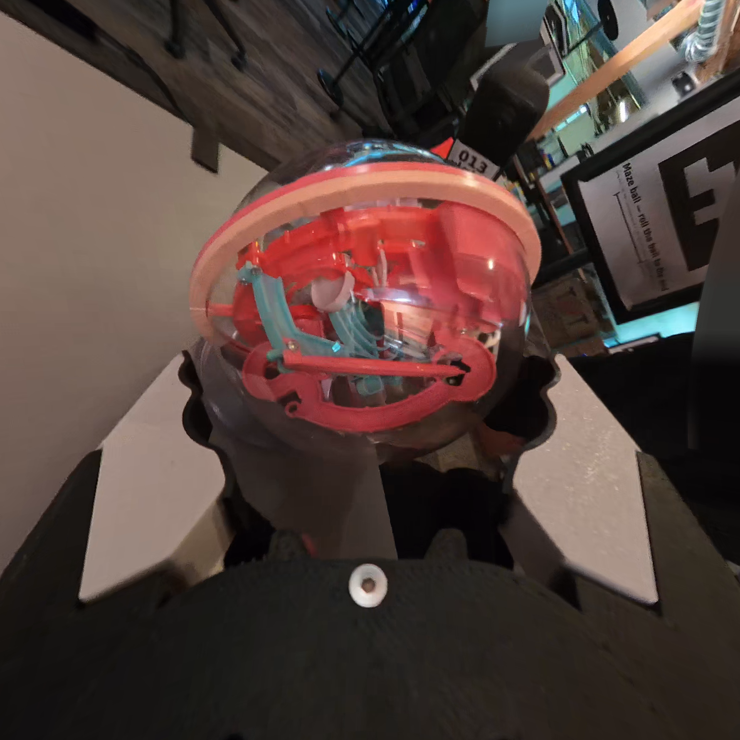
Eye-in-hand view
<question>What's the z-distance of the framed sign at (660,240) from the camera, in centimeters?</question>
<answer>41 centimeters.</answer>
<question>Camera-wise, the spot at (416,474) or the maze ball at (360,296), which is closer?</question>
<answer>Pretty sure it's the maze ball at (360,296).</answer>
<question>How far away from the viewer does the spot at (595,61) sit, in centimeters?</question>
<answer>Depth: 432 centimeters.</answer>
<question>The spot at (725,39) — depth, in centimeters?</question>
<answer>I'd estimate 339 centimeters.</answer>
